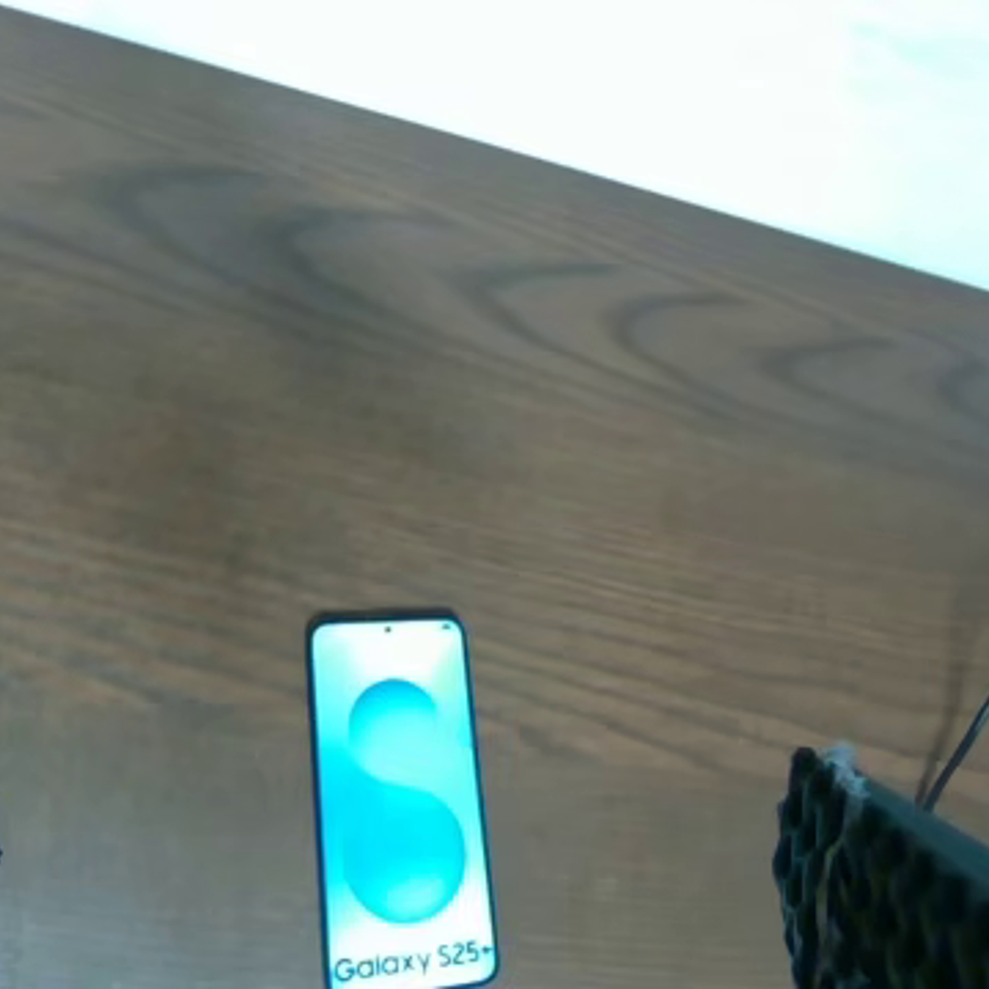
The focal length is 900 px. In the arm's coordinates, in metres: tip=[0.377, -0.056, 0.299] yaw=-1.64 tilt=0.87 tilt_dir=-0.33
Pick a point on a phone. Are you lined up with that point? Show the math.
Phone: pixel (407, 910)
Where the gripper would land if lowered vertically: (172, 836)
Gap right in the picture ~ 0.100 m
Gap up in the picture ~ -0.028 m
Picture right, in the arm's axes = (cos(yaw), sin(yaw)) = (cos(-1.64), sin(-1.64)) = (-0.069, -0.998)
Picture up, in the arm's axes = (-sin(yaw), cos(yaw)) = (0.998, -0.069)
Move = gap right * picture right + gap up * picture up = 0.100 * (-0.069, -0.998) + (-0.028) * (0.998, -0.069) = (-0.035, -0.098) m
Target = tip + move = (0.377, -0.056) + (-0.035, -0.098) = (0.342, -0.154) m
Length of the move = sqrt((-0.035)**2 + (-0.098)**2) = 0.104 m
Lined up (within 0.02 m)? 0.104 >= 0.02, so no
